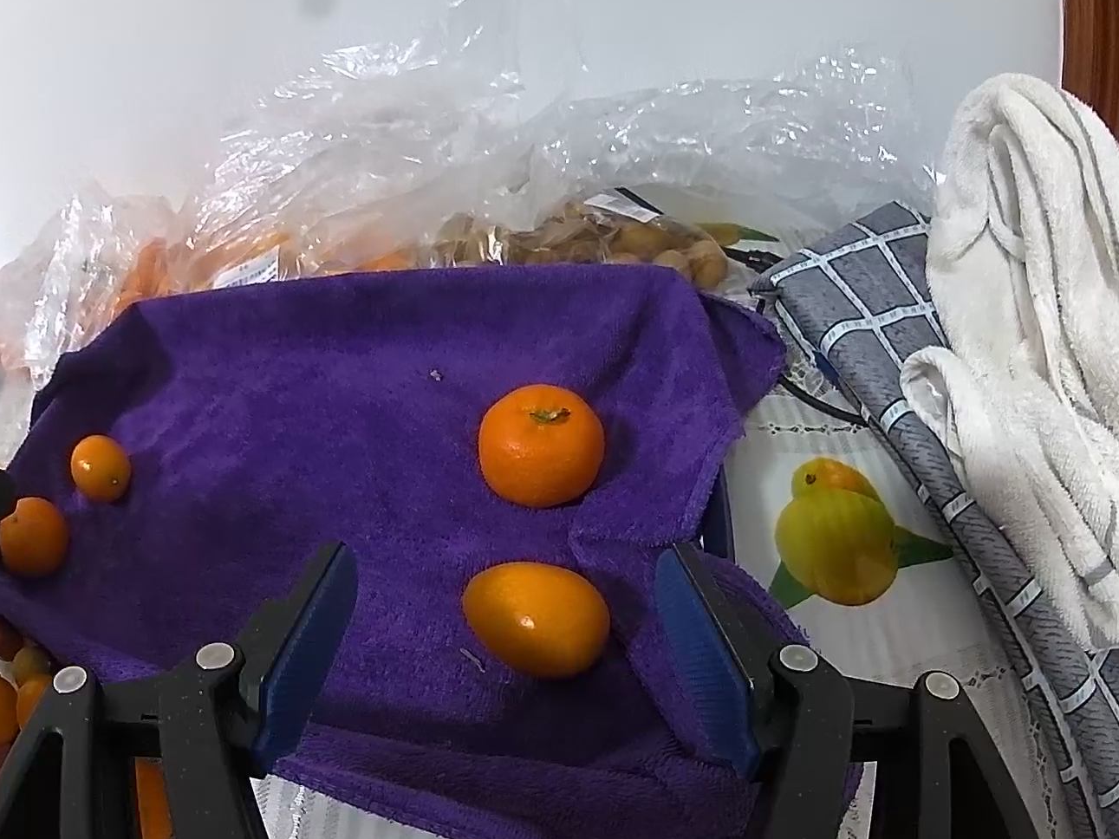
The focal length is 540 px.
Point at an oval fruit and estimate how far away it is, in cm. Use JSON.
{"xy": [536, 618], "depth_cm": 13.0}
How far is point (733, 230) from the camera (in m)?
0.30
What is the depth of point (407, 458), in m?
0.20
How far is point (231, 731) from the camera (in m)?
0.06
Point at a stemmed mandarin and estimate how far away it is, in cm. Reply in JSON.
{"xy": [542, 456], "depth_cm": 16.4}
